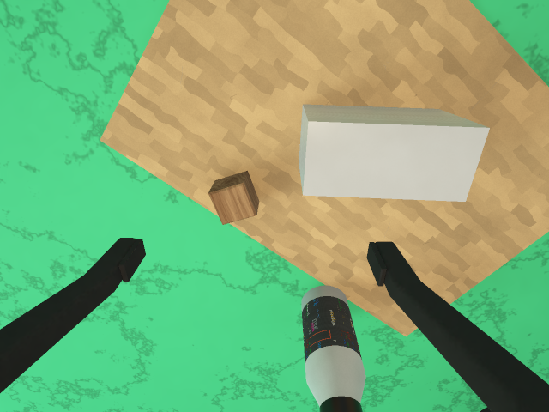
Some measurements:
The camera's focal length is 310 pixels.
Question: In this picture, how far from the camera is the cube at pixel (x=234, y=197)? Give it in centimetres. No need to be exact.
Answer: 24

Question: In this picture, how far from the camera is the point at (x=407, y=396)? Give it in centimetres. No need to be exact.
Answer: 38

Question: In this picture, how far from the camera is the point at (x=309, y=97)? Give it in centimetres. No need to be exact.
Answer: 23

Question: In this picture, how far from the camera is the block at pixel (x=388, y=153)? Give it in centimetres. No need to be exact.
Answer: 18

